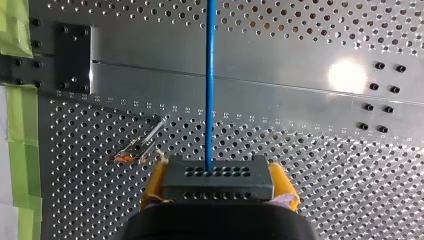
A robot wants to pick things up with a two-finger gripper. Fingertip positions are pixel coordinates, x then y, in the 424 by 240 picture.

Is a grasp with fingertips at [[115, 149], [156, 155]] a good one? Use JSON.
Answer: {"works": true}

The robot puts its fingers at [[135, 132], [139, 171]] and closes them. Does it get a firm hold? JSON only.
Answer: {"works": true}

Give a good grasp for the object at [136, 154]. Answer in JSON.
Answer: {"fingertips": [[111, 145], [160, 156]]}

